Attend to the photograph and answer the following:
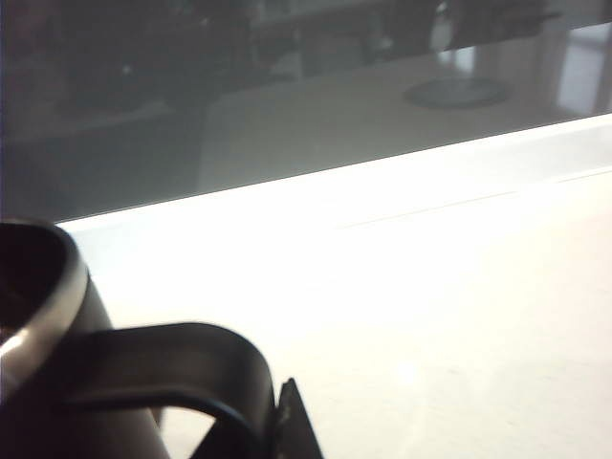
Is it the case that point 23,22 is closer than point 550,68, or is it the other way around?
point 23,22

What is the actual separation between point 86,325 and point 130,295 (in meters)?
0.32

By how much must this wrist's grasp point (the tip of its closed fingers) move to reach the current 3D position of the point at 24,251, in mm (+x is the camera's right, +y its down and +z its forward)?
(-61, -31, 11)

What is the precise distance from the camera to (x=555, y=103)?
437 mm

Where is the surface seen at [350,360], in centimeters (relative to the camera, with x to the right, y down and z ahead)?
(2.5, 8.6, 28.1)

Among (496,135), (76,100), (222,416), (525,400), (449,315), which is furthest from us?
(496,135)

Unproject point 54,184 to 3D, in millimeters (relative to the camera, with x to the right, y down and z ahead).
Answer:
(-226, -39, 385)

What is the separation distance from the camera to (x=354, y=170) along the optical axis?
1.372ft

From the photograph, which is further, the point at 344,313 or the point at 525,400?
the point at 344,313

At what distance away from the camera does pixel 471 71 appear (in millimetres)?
408

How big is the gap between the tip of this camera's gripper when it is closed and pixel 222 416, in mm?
26

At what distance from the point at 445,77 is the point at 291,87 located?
5.68 inches

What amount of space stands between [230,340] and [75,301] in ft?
0.10

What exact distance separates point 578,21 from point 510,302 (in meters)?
0.28

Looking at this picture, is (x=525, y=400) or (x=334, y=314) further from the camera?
(x=334, y=314)

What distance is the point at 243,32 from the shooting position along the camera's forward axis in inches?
14.18

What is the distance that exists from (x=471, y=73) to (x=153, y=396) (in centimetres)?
41.8

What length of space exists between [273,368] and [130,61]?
0.27 m

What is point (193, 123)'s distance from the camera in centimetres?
38.5

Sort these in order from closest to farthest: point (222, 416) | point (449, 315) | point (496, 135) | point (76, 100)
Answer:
point (222, 416) < point (449, 315) < point (76, 100) < point (496, 135)

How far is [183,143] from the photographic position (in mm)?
391

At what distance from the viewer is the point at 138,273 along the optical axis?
0.41 m

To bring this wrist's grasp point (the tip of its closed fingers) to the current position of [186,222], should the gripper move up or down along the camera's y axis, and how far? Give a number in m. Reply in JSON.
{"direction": "up", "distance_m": 0.042}

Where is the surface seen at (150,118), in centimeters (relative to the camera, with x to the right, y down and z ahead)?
(-13.9, -9.5, 37.7)

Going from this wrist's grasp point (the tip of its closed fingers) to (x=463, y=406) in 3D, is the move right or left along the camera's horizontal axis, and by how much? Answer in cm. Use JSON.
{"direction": "right", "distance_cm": 9.3}

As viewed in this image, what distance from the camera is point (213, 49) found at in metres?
0.36

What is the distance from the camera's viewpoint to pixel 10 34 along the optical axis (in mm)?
330
